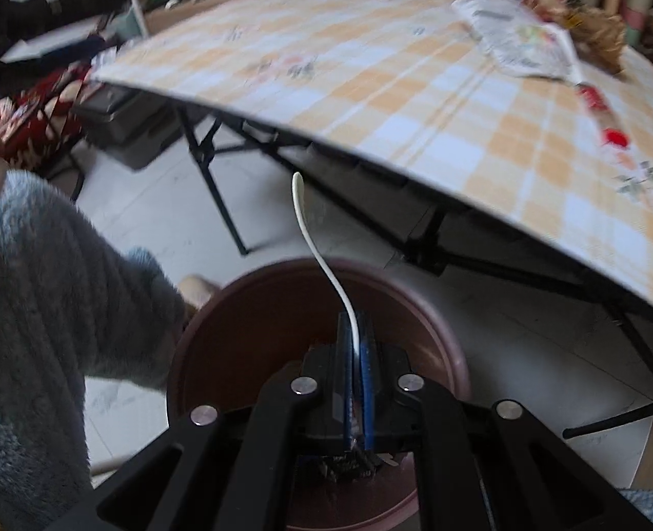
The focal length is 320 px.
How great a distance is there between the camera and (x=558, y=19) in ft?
0.620

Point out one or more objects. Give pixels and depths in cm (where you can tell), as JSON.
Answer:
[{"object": "brown trash bin", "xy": [447, 342], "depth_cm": 24.6}, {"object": "thin white strip", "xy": [335, 282]}]

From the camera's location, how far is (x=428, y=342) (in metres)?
0.273

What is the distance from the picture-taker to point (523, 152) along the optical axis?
0.139 meters

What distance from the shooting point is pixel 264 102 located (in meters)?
0.188

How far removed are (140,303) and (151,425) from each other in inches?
18.20

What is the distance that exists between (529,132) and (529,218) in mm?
74

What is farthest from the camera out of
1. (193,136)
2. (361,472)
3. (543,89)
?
(193,136)

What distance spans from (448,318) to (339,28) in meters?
0.543

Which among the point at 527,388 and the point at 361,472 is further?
the point at 527,388

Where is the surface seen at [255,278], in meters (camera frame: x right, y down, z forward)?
(-0.068, 0.013, 0.301)

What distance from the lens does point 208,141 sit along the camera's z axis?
48.4 centimetres

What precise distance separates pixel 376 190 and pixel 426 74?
0.601 m

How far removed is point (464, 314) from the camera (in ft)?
1.960

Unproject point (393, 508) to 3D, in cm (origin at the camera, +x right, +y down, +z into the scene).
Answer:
(4.6, 18.9, 18.7)

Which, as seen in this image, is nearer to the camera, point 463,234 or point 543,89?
point 543,89

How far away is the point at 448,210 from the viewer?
0.451ft

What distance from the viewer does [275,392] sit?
7.8 cm
